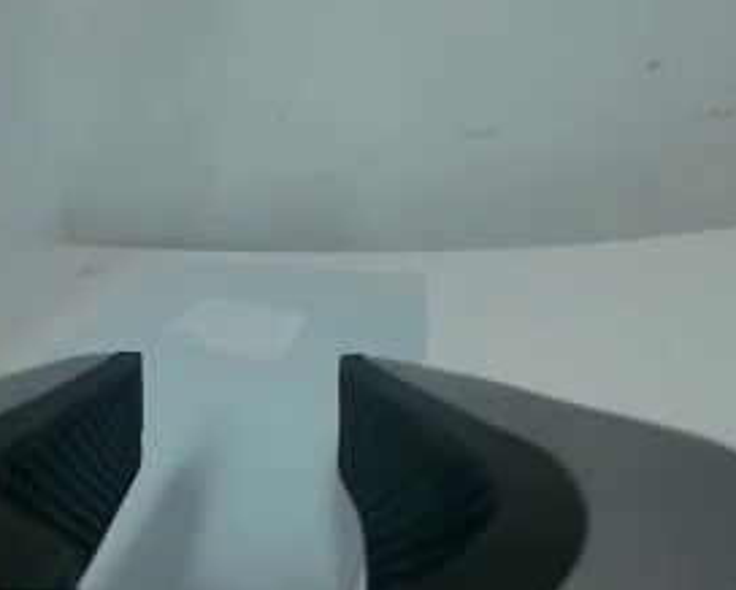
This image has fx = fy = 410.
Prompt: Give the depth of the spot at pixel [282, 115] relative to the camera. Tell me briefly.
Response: 57.2 centimeters from the camera.

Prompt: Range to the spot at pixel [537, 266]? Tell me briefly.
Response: 46.2 centimeters, roughly.

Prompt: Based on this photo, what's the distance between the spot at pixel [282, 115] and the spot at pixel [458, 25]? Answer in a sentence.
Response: It's about 28.9 centimeters.

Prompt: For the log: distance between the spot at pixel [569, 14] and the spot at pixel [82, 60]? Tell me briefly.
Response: Estimated: 80.3 centimeters.

